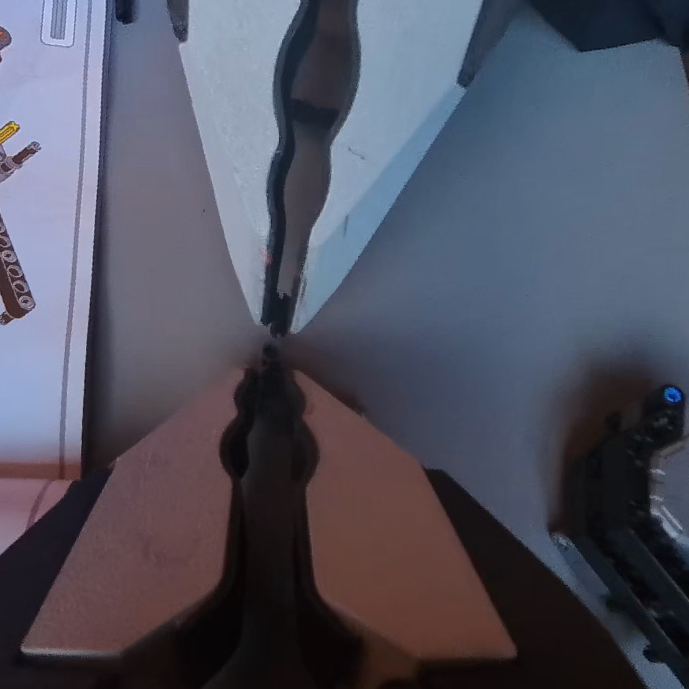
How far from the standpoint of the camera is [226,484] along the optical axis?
8.6 cm

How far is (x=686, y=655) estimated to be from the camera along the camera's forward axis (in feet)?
0.462

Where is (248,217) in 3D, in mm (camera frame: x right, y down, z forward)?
(-24, -29, 124)

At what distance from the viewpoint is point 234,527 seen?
78 millimetres

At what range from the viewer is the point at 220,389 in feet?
0.381

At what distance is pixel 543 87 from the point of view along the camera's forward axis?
24.5cm

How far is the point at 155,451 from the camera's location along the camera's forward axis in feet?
0.306

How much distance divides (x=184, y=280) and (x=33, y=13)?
0.106m

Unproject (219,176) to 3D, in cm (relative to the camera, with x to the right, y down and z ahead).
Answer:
(-3.1, -3.9, 12.4)

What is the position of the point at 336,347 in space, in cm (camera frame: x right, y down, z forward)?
(-0.4, 0.2, 16.6)

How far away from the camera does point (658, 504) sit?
5.74 inches

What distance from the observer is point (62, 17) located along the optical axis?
177 mm

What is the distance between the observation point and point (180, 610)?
62mm
